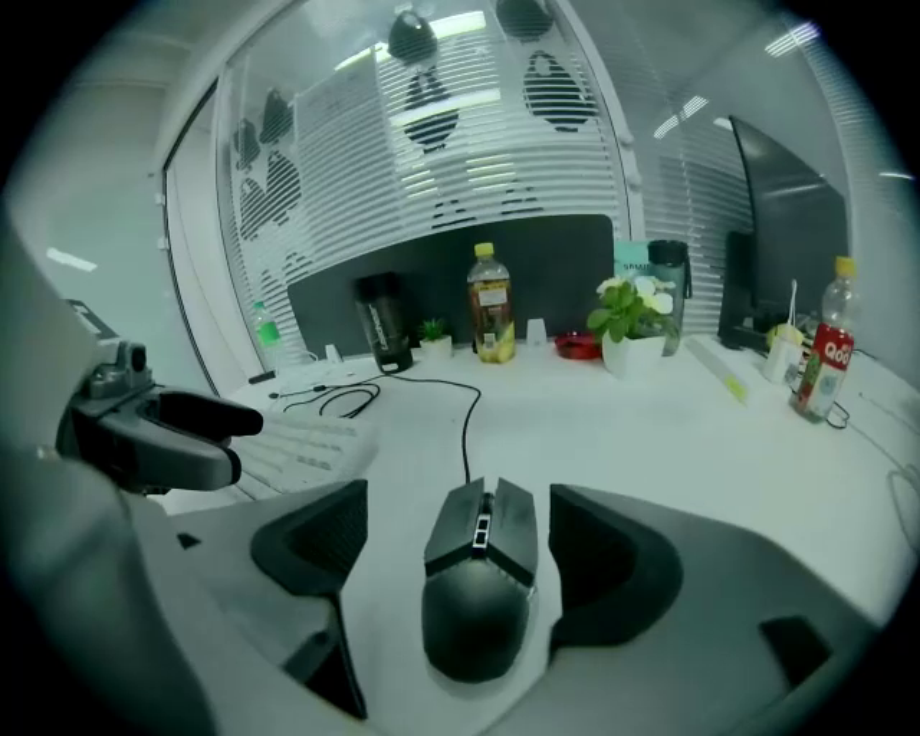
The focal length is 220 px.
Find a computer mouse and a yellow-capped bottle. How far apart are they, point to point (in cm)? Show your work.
Computer mouse: at (480, 552), depth ≈ 9.3 cm
Yellow-capped bottle: at (490, 279), depth ≈ 31.8 cm
Gap in the image plane ≈ 24.2 cm
Depth gap = 31.8 − 9.3 = 22.5 cm
Total distance = √(gap in the image plane² + depth gap²) = √(24.2² + 22.5²) = 33.0 cm
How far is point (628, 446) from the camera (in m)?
0.169
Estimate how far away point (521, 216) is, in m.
0.377
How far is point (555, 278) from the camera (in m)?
0.370
